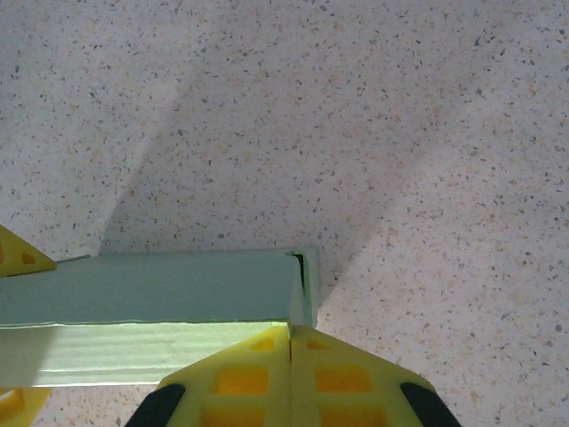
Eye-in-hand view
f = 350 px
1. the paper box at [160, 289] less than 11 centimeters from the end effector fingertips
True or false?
true
